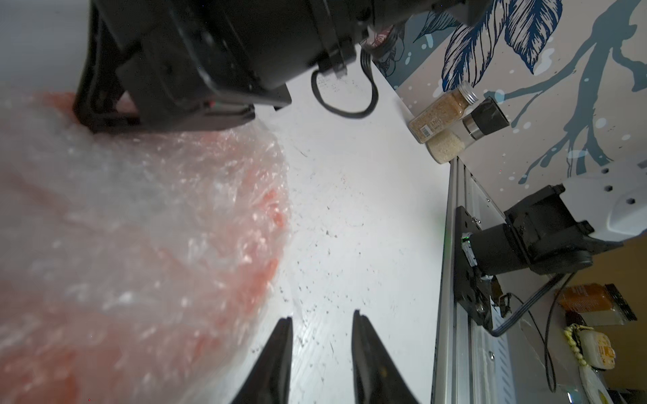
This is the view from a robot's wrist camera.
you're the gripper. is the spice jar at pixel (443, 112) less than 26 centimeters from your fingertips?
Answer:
no
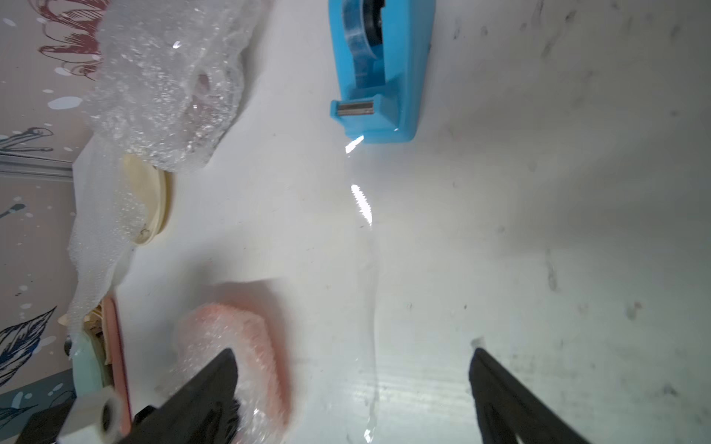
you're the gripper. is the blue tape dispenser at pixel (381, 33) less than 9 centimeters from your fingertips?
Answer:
no
